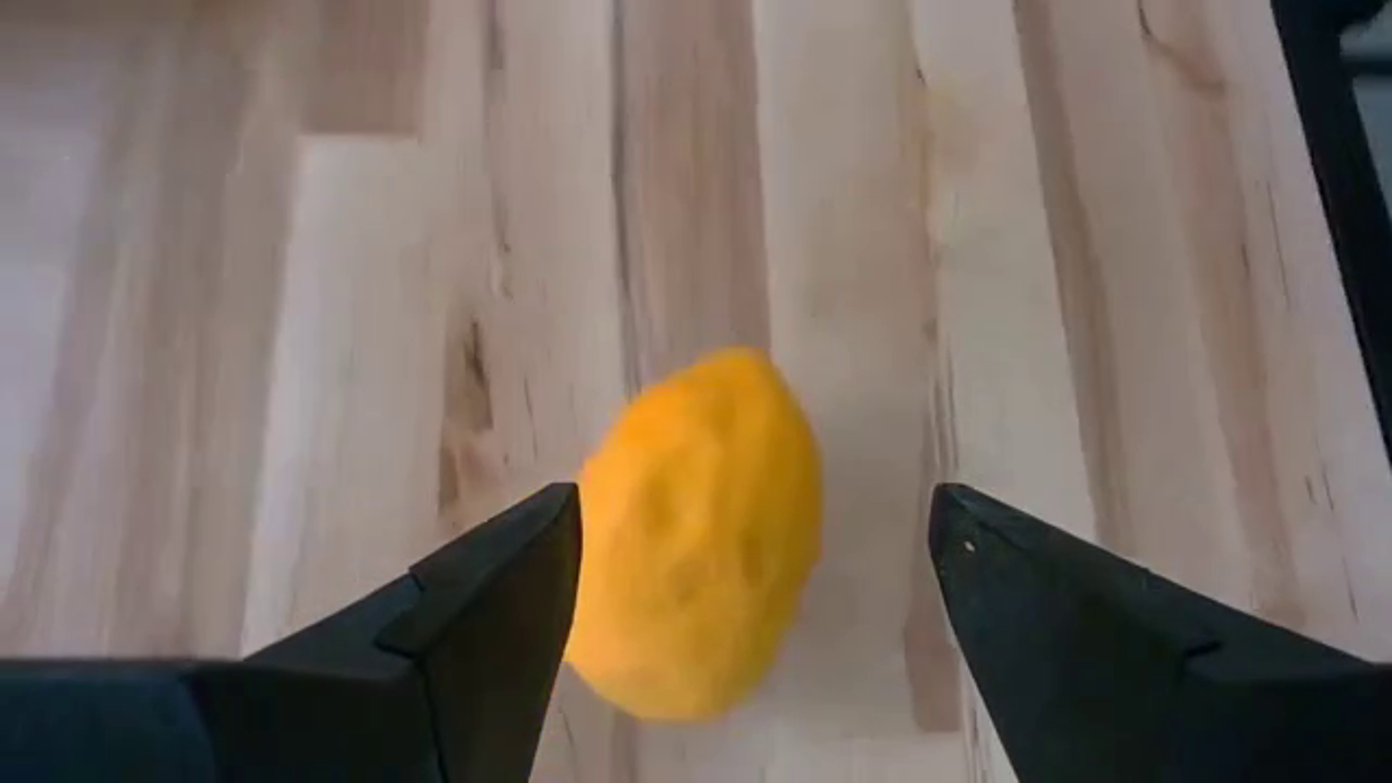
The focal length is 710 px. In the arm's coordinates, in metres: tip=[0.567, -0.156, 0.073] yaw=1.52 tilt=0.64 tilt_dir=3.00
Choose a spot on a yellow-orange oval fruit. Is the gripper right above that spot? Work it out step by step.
Yellow-orange oval fruit: pixel (697, 533)
Where the gripper would land: (746, 535)
Offset right in the picture ≈ -0.009 m
Offset up in the picture ≈ 0.000 m
Picture right, in the arm's axes = (cos(yaw), sin(yaw)) = (cos(1.52), sin(1.52)) = (0.051, 0.999)
Picture up, in the arm's axes = (-sin(yaw), cos(yaw)) = (-0.999, 0.051)
Move = offset right × picture right + offset up × picture up = -0.009 × (0.051, 0.999) + 0.000 × (-0.999, 0.051) = (0.000, -0.009) m
Goal = tip + move = (0.567, -0.156) + (0.000, -0.009) = (0.567, -0.165) m
Distance to move = √(0.000² + (-0.009)²) = 0.009 m
Lined up (within 0.02 m)? 0.009 < 0.02, so yes
